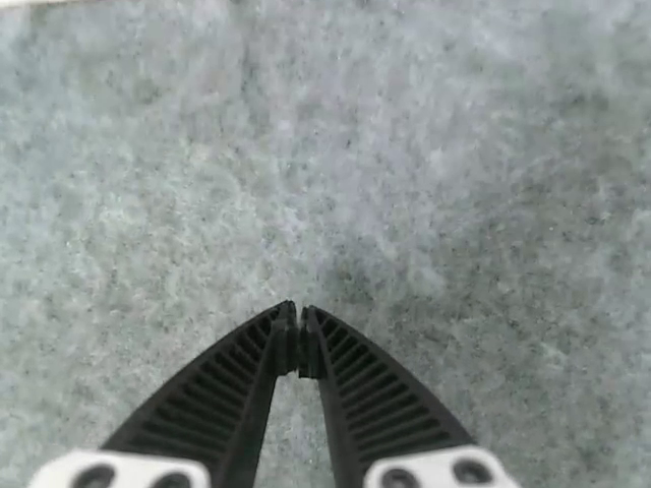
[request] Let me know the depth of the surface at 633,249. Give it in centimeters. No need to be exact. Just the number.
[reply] 14
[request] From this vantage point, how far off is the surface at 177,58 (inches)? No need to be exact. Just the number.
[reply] 6
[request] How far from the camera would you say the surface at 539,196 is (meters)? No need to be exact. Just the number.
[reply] 0.15
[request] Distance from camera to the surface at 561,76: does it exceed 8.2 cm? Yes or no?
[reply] yes
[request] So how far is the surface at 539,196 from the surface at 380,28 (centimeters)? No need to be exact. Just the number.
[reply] 8
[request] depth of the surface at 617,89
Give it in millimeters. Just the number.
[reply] 150
